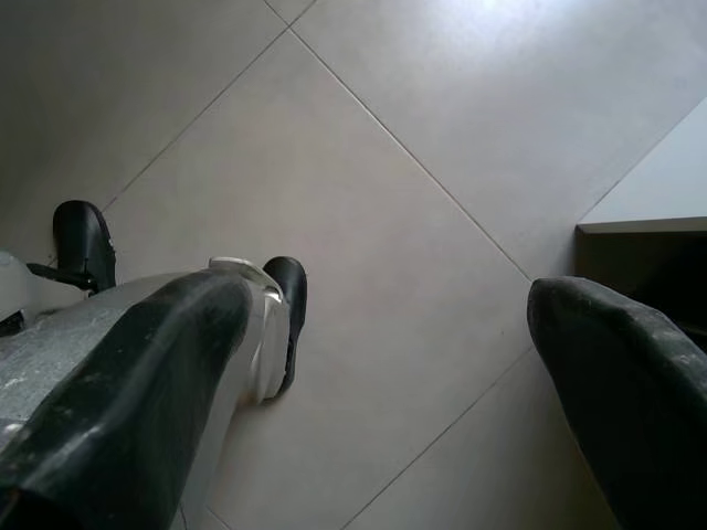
1. Compute the depth of pixel x=347, y=390 in camera coordinates. Use millimeters.
647 mm
2. Report the depth value at pixel x=154, y=336. Use millimeters.
66 mm
3. Give me the direct distance from pixel x=367, y=92 to pixel x=161, y=358. Use millimeters.
627 mm
4. Compute the norm of the vector from pixel x=347, y=410 to pixel x=334, y=89. Use millimeters.
463 mm
